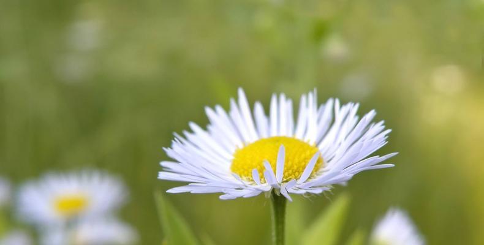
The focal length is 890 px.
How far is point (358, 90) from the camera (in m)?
0.177
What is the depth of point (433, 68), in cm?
15.1
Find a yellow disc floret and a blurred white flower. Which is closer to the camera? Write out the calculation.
Yellow disc floret: at (271, 155), depth ≈ 7.2 cm
Blurred white flower: at (70, 198), depth ≈ 13.3 cm
Comparison: 7.2 < 13.3
Closer to the camera: yellow disc floret
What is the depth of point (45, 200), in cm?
13.3
